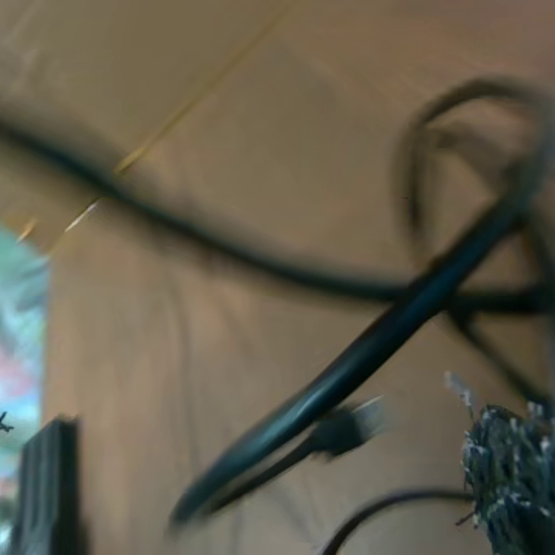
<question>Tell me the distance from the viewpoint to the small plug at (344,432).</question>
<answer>Somewhere near 0.289 m.</answer>
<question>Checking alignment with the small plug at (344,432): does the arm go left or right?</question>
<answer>Looks like right.</answer>
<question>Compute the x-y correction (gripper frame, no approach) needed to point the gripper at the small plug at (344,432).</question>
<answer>It's 0.079 m right and 0.132 m down in the gripper's frame.</answer>
